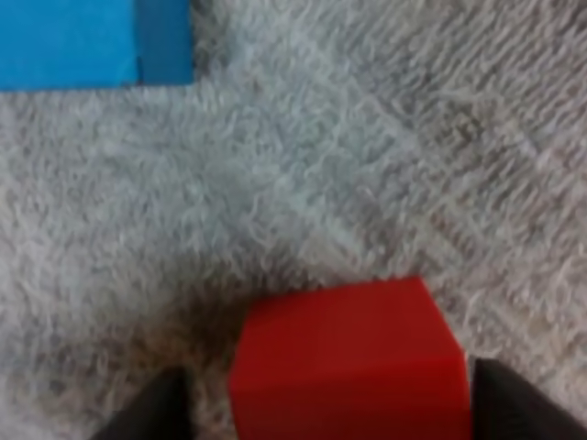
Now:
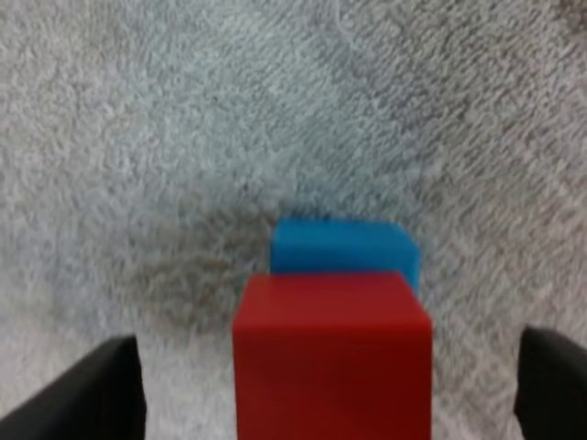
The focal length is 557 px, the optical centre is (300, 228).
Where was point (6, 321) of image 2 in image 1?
out of view
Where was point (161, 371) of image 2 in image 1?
out of view
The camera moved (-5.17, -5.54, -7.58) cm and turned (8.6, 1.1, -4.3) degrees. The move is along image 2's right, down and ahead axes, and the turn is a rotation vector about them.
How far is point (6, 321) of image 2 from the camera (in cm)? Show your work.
Match in image 1: out of view, so can't triangulate
Estimated depth ≈ 19.1 cm
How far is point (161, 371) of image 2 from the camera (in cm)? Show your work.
Match in image 1: out of view, so can't triangulate
Estimated depth ≈ 19.5 cm
